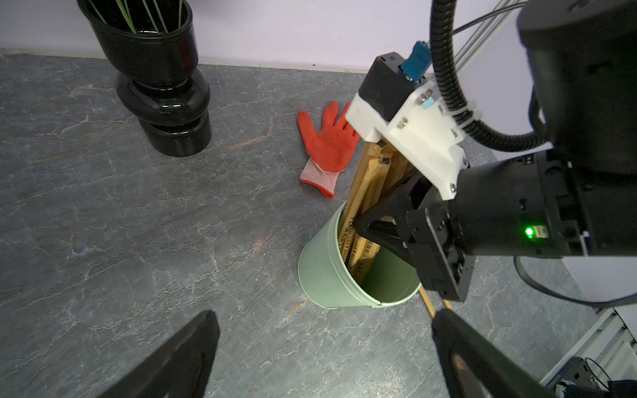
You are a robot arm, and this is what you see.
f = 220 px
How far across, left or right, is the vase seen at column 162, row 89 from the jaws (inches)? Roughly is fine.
7 inches left to line up with the vase seen at column 162, row 89.
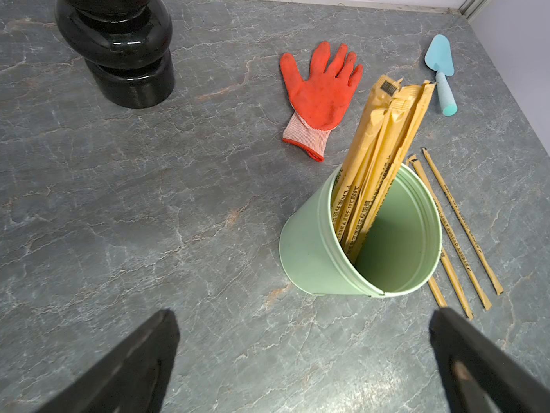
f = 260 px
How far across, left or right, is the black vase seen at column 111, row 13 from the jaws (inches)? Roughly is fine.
7 inches left to line up with the black vase seen at column 111, row 13.
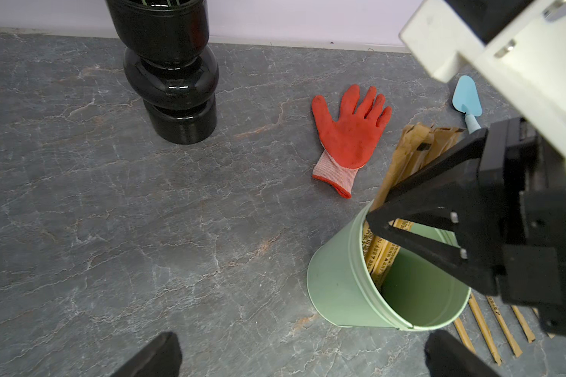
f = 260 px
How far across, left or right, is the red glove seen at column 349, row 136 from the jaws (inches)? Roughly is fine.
3 inches right to line up with the red glove seen at column 349, row 136.
